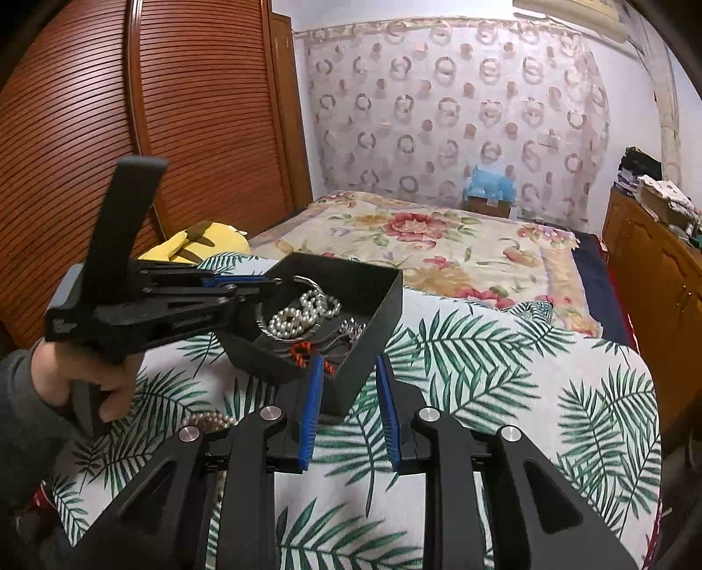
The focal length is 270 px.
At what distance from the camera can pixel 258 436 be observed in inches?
2.50

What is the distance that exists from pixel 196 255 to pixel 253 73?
91.7cm

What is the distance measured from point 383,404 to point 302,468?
3.9cm

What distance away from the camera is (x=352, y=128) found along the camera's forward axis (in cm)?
182.8

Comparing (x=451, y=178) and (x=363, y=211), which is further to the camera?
(x=451, y=178)

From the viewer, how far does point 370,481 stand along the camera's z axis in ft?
0.487

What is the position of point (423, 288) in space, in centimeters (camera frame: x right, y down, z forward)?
(20.9, -2.0, 74.9)

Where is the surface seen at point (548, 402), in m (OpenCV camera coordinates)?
(0.164, 0.088, 0.166)

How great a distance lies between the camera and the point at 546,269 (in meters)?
0.782

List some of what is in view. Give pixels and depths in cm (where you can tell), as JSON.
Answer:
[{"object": "pearls", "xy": [303, 314], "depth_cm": 27.1}, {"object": "bangle", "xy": [263, 325]}, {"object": "box", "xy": [373, 285], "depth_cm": 25.7}]

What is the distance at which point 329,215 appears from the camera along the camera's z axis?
1199 millimetres

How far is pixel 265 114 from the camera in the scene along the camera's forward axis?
1.012 meters

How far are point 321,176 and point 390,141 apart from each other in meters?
0.705

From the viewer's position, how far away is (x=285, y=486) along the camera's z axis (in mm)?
148

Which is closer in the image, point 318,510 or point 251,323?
point 318,510

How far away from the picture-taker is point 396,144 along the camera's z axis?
5.843 feet

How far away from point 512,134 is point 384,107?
94.8 centimetres
